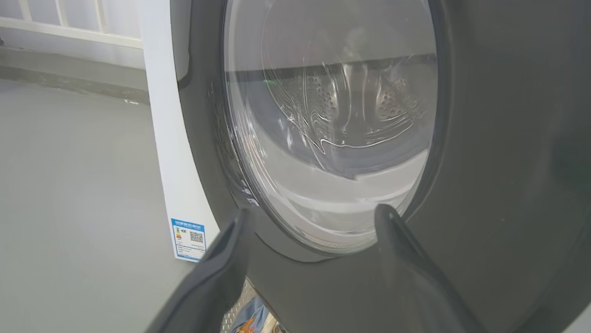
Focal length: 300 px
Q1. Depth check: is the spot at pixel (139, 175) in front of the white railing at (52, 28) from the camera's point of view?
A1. Yes.

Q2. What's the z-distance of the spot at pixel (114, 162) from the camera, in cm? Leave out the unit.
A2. 97.1

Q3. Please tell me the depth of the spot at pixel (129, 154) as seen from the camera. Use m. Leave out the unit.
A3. 1.015

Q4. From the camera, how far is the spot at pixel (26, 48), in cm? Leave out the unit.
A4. 143.8

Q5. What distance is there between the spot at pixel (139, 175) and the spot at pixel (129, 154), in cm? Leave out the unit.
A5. 13.2

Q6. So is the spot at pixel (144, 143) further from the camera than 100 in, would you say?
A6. No.

